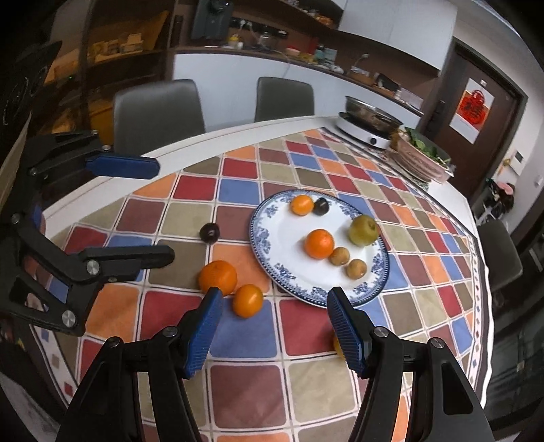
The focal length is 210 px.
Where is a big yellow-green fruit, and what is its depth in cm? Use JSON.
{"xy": [363, 232], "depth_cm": 28.7}
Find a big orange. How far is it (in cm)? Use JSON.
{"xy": [220, 273], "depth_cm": 20.2}
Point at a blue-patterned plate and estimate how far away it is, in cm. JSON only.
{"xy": [278, 232], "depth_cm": 29.6}
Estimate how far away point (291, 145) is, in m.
0.521
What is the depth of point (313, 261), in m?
0.275
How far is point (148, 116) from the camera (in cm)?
59.7
